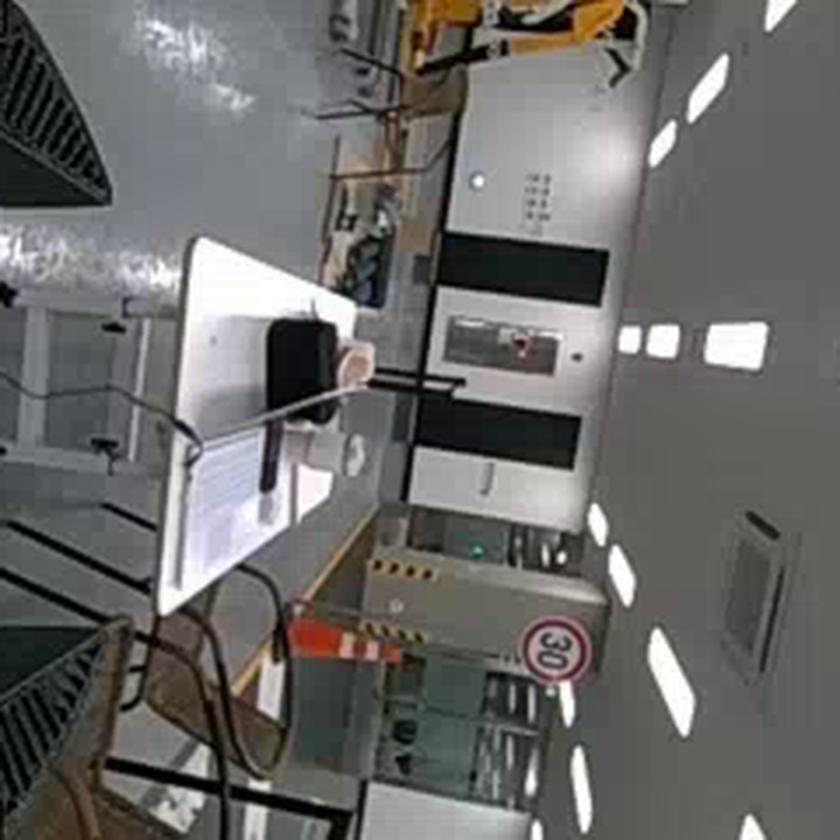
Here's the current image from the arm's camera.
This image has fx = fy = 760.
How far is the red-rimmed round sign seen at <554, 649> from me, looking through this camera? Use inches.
roughly 189.8 inches
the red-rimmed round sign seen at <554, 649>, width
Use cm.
roughly 41.9 centimetres
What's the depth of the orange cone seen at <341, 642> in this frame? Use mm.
roughly 4791 millimetres
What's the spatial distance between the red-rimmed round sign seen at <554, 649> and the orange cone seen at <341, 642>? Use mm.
roughly 1359 millimetres
